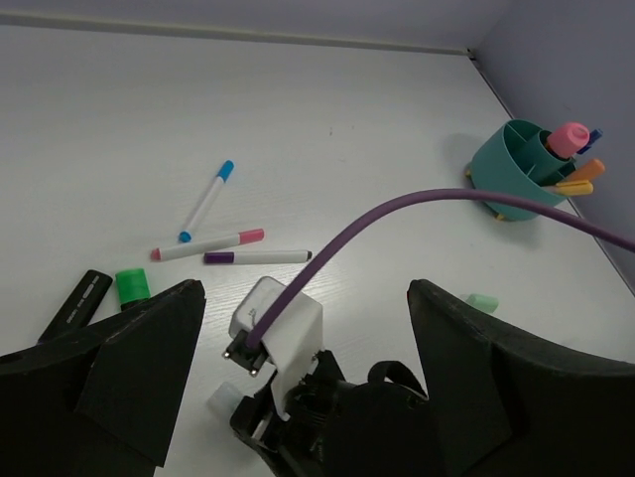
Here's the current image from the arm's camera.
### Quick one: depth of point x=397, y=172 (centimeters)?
It's about 59.2 cm away.

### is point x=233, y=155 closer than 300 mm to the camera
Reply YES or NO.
NO

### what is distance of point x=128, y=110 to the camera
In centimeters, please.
About 46.2 cm from the camera.

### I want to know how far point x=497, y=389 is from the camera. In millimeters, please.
Depth: 77 mm.

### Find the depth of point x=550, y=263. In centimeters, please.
Looks like 63.0 cm.

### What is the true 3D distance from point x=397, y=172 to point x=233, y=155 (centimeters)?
roughly 24.9 cm

